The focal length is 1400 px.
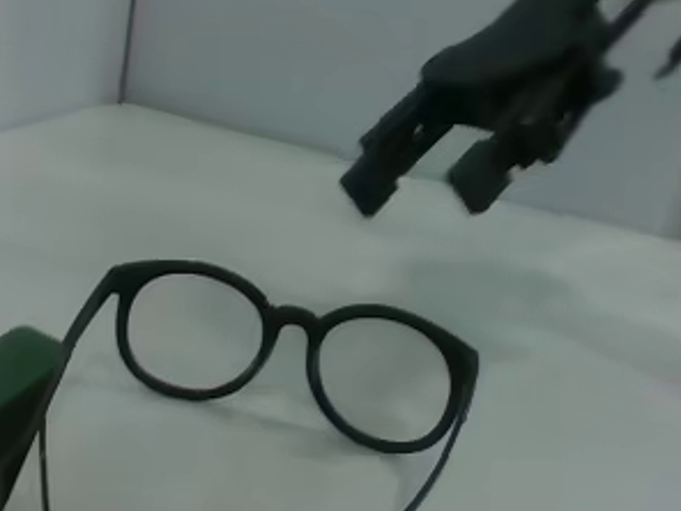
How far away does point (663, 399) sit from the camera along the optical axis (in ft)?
2.074

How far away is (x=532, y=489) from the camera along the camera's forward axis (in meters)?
0.521

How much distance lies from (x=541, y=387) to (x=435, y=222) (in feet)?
0.784

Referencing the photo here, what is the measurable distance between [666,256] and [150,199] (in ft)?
1.023

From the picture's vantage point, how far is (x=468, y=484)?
1.691 feet

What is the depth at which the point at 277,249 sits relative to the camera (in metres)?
0.743

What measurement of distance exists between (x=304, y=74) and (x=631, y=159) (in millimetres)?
222

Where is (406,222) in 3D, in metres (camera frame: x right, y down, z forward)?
(0.039, -0.020, 0.835)

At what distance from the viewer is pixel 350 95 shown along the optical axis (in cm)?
94.9

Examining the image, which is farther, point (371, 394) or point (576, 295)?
point (576, 295)

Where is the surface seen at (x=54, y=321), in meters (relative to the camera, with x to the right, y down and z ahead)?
(-0.123, 0.028, 0.594)

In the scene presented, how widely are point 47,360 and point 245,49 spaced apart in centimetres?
62.8

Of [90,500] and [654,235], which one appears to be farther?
[654,235]

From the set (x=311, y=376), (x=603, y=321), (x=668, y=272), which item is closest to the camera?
(x=311, y=376)

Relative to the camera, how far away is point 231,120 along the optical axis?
981 mm

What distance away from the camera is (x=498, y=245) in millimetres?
825

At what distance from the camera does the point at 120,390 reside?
540 millimetres

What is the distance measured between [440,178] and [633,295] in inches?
8.06

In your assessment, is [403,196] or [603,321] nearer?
[603,321]

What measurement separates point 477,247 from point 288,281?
0.157 meters

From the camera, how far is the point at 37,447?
18.88 inches

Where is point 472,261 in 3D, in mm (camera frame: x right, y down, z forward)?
(73, 3, 787)

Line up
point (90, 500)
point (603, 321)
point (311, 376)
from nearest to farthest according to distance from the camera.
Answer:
point (90, 500)
point (311, 376)
point (603, 321)
